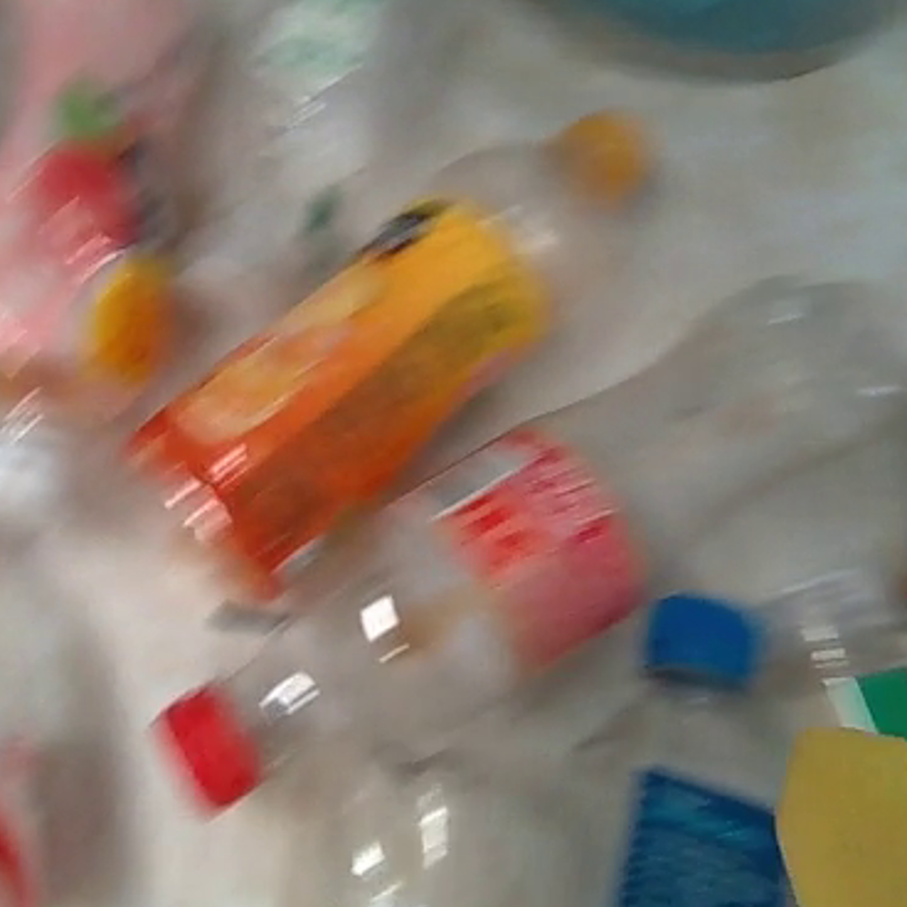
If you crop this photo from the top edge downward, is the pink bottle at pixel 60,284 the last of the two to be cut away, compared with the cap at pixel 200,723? no
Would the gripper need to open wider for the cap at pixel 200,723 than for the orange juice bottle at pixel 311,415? no
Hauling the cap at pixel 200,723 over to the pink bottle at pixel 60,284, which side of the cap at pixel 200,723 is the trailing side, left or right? right
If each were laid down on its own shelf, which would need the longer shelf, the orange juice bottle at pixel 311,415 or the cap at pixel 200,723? the orange juice bottle
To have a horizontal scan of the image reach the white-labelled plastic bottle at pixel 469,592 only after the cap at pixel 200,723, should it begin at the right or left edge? left
